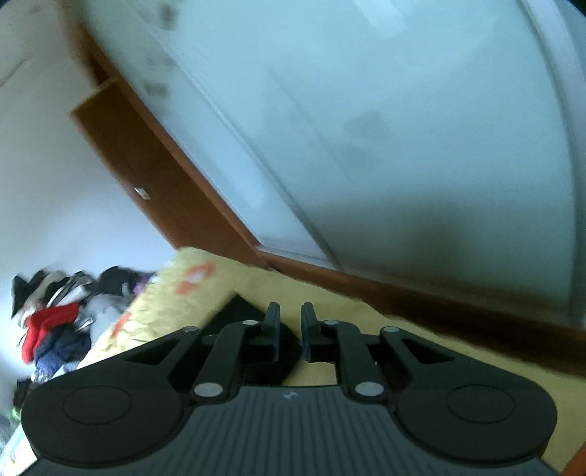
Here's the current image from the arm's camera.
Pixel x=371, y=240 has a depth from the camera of 686 millimeters.
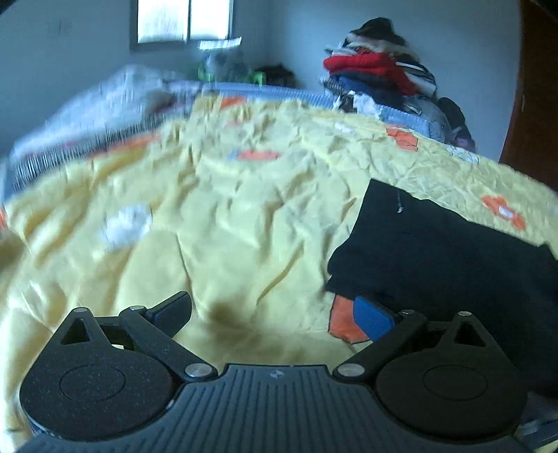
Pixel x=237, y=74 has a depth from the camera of 1889 millimeters.
